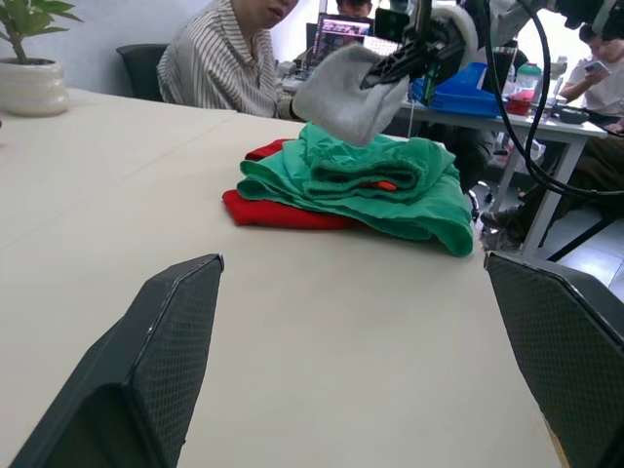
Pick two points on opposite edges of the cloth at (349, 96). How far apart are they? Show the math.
True size ≈ 9.0 cm
Edges: (329, 132), (375, 53)
Size in the image = √((375 − 329)² + (132 − 53)²) = 91 px
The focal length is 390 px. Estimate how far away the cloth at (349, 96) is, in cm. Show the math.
Distance from the camera = focal length × true size / size in the image = 390 × 9.0 / 91 = 38.6 cm
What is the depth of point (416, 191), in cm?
38.5
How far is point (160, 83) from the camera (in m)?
0.954
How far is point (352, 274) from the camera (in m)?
0.314
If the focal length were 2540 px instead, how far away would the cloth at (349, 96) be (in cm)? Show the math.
Distance from the camera = focal length × true size / size in the image = 2540 × 9.0 / 91 = 251.2 cm
